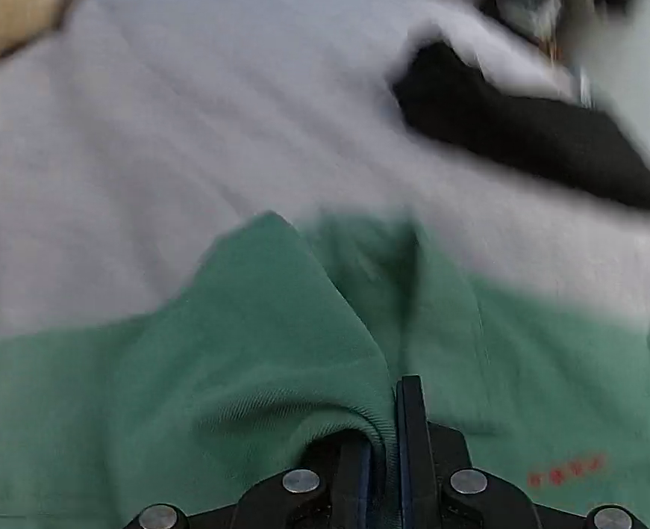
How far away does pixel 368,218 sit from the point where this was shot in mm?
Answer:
approx. 383 millimetres
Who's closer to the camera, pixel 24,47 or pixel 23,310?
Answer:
pixel 23,310
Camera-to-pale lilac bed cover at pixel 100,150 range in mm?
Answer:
approx. 389 millimetres
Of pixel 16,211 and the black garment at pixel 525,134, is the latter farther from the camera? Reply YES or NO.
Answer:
YES
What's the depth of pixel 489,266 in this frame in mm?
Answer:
approx. 378 millimetres
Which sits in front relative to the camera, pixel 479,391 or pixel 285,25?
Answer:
pixel 479,391
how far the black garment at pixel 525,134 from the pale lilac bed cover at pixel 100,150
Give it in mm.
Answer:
approx. 480 millimetres
